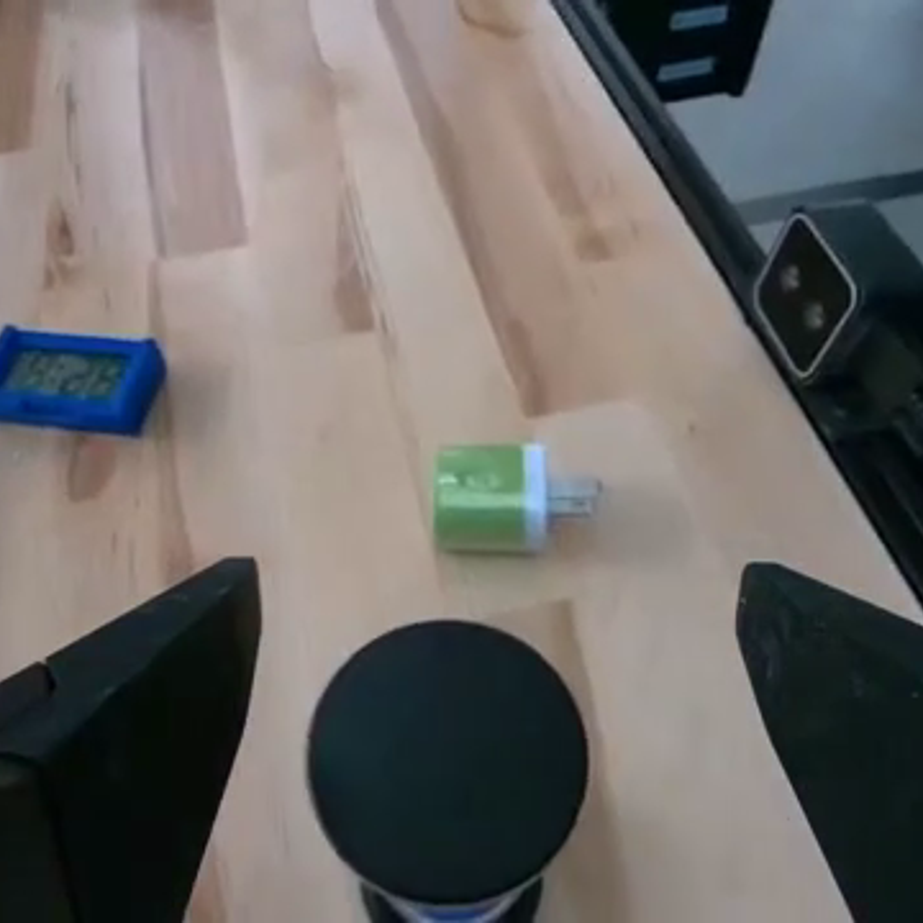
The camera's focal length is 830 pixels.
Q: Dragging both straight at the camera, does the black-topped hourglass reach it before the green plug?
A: Yes.
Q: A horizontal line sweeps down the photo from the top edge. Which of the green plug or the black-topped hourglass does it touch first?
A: The green plug.
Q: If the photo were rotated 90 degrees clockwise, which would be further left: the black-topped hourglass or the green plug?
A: The black-topped hourglass.
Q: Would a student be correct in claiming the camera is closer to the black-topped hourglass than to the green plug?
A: Yes.
